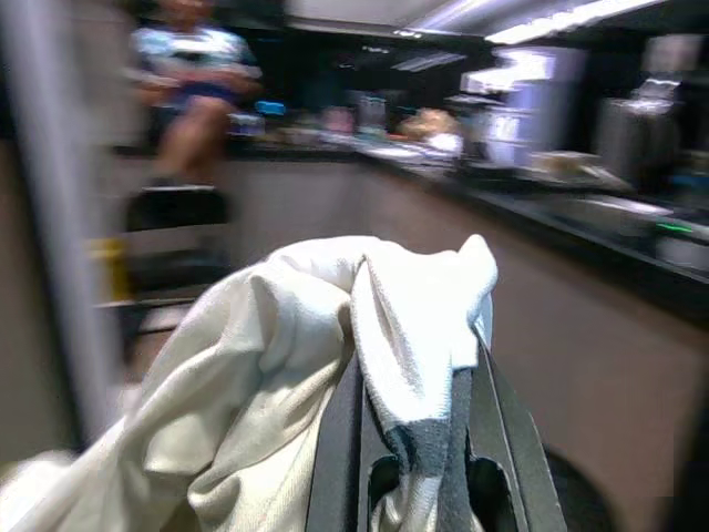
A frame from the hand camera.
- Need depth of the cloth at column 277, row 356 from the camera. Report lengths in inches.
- 3.9 inches
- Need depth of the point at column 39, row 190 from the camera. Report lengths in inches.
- 34.0 inches
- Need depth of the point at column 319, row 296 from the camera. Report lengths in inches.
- 3.9 inches
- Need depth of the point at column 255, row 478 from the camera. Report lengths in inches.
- 3.7 inches
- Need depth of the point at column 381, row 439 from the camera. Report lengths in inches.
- 2.7 inches
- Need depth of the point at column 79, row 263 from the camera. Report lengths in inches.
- 38.8 inches
